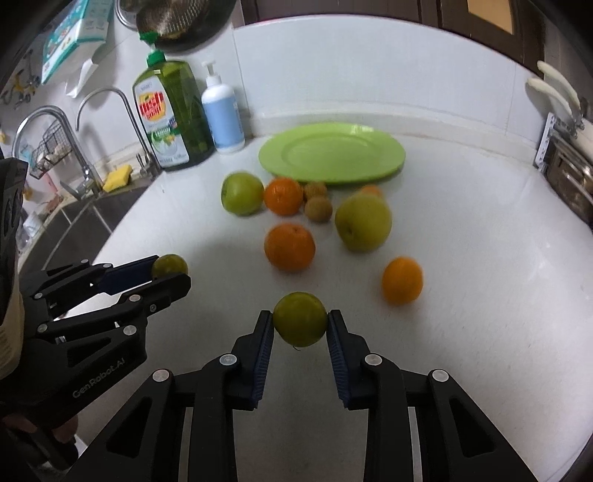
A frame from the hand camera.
Which is further into the scene, the spot at pixel (394,226) or the spot at pixel (433,380)? Reply in plain English.

I think the spot at pixel (394,226).

Need the farther of the spot at pixel (339,427) and the spot at pixel (190,187) from the camera. Reply in plain English.

The spot at pixel (190,187) is deeper.

Find the distance between the spot at pixel (455,256) and the camera. [millimetres] Reply in plain English.

Estimated at 187mm.

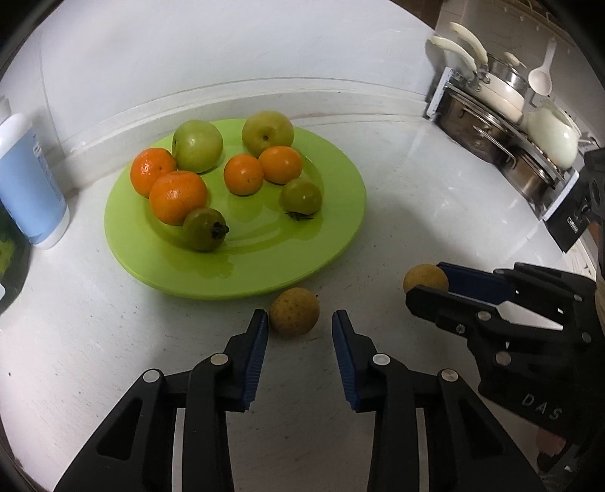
Which is further into the scene, the spot at pixel (204,139) or the spot at pixel (272,322)? Reply in plain English.

I think the spot at pixel (204,139).

Need the farther of the spot at pixel (214,242) and the spot at pixel (402,425) from the camera. Reply in plain English.

The spot at pixel (214,242) is deeper.

Find the distance between the spot at pixel (133,246) and the camera. [millimetres] Reply in plain English.

Estimated at 125mm.

